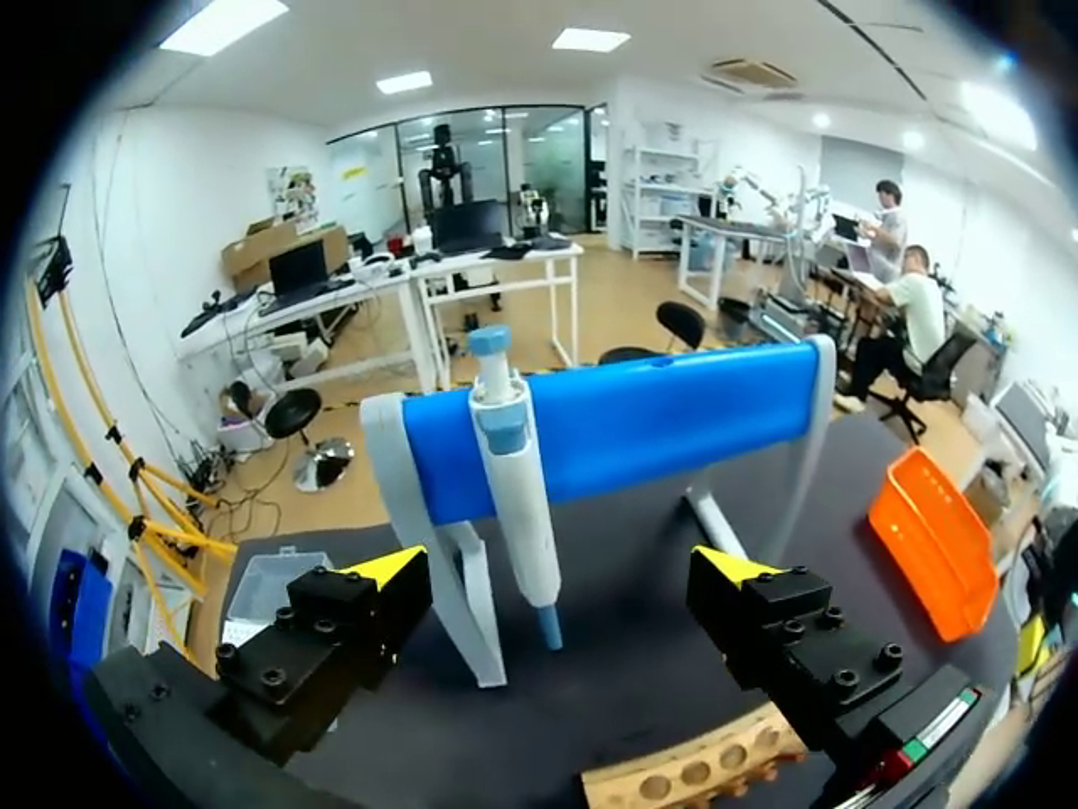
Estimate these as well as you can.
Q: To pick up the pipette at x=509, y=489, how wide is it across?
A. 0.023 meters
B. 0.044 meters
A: A. 0.023 meters
